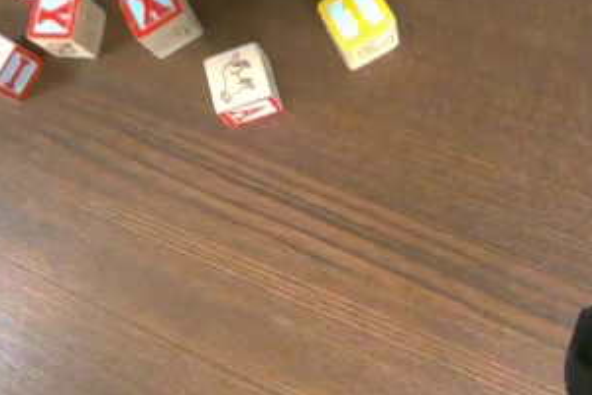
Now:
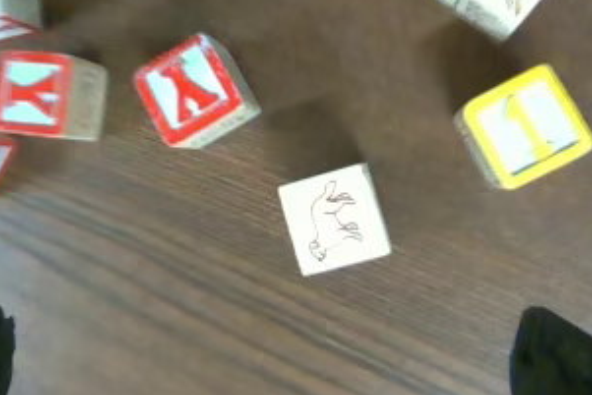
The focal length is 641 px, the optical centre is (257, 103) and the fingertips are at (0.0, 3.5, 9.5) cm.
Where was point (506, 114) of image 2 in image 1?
[343, 6]
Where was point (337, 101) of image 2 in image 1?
[253, 23]
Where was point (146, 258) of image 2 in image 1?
[123, 132]
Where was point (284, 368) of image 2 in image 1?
[211, 199]
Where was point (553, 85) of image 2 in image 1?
out of view
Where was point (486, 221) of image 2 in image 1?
[348, 93]
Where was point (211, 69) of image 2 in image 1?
out of view
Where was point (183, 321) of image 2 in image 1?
[145, 172]
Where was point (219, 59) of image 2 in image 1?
out of view
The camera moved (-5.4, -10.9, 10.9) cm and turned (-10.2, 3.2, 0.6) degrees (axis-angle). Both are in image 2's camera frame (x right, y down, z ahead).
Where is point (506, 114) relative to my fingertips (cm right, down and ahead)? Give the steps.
Same point in image 1: (343, 6)
Lens distortion: small
Corrected for the turn = (343, 6) rotated by (10.2, -3.2, -0.6) degrees = (308, -115)
Disparity in y = -115 − 114 = -229 px
Pixels from centre = -115 − 103 = -218 px
Depth = (focal length × move down − pixels from centre × move ahead) / disparity = (641 × (-10.9) − (-218) × 10.9) / (-229) = (-6986.9 − (-2376.2)) / (-229) = -4610.7 / (-229) = 20.1 cm
Right of the camera = (x − centre x) × depth / focal length = (506 − 257) × 20.1 / 641 = 7.8 cm
Down from the camera = (y − centre y) × depth / focal length = (114 − 103) × 20.1 / 641 = 0.3 cm
Offset = (right, down, depth) − fingertips = (7.8, 0.3, 20.1) − (0.0, 3.5, 9.5) = (7.8, -3.2, 10.6) cm
Is that point where the fingertips would close? no
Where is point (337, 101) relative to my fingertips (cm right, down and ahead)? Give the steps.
Same point in image 1: (253, 23)
Lens distortion: small
Corrected for the turn = (253, 23) rotated by (10.2, -3.2, -0.6) degrees = (215, -97)
Disparity in y = -97 − 101 = -198 px
Pixels from centre = -97 − 103 = -200 px
Depth = (focal length × move down − pixels from centre × move ahead) / disparity = (641 × (-10.9) − (-200) × 10.9) / (-198) = (-6986.9 − (-2180)) / (-198) = -4806.9 / (-198) = 24.3 cm
Right of the camera = (x − centre x) × depth / focal length = (337 − 257) × 24.3 / 641 = 3.0 cm
Down from the camera = (y − centre y) × depth / focal length = (101 − 103) × 24.3 / 641 = -0.1 cm
Offset = (right, down, depth) − fingertips = (3.0, -0.1, 24.3) − (0.0, 3.5, 9.5) = (3.0, -3.6, 14.8) cm
Is that point where the fingertips would close? no
